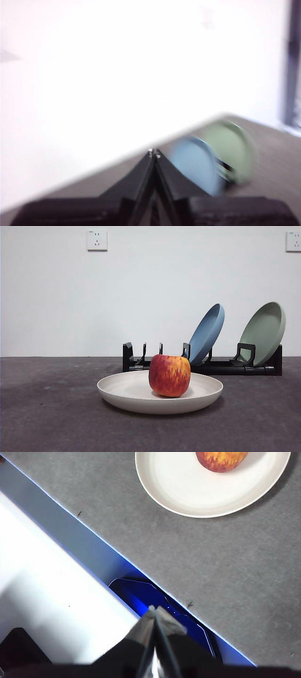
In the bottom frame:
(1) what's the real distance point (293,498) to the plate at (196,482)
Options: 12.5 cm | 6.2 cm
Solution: 12.5 cm
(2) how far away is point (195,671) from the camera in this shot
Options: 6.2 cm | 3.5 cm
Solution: 6.2 cm
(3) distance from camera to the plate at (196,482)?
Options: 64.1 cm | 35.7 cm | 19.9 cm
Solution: 35.7 cm
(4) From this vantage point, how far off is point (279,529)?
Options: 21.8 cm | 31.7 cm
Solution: 31.7 cm
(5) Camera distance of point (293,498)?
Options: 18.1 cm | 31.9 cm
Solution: 31.9 cm
